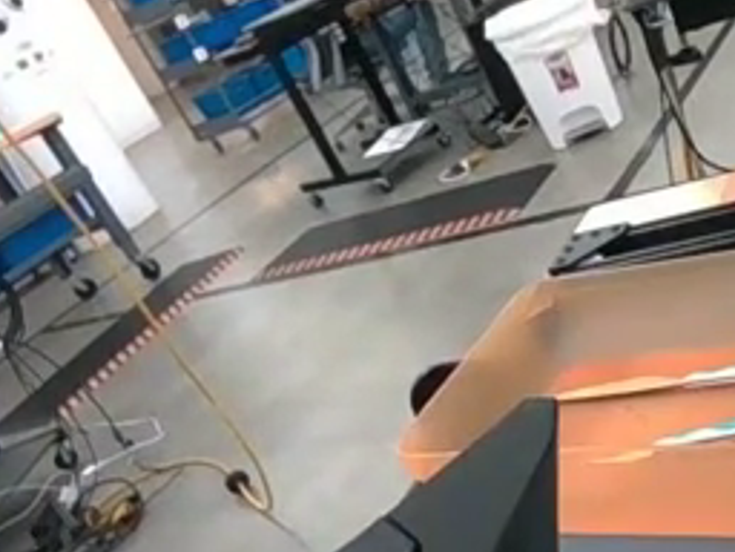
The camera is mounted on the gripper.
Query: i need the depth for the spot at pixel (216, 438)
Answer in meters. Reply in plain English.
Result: The camera is 3.31 m from the spot at pixel (216, 438).
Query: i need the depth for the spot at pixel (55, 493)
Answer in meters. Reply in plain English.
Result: The camera is 3.38 m from the spot at pixel (55, 493).
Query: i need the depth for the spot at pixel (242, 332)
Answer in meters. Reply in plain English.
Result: The camera is 4.12 m from the spot at pixel (242, 332).
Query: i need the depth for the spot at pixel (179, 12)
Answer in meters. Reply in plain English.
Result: The camera is 6.06 m from the spot at pixel (179, 12).
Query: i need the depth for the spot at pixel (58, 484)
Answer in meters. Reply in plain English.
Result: The camera is 3.44 m from the spot at pixel (58, 484).
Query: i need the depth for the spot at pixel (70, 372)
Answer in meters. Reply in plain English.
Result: The camera is 4.61 m from the spot at pixel (70, 372).
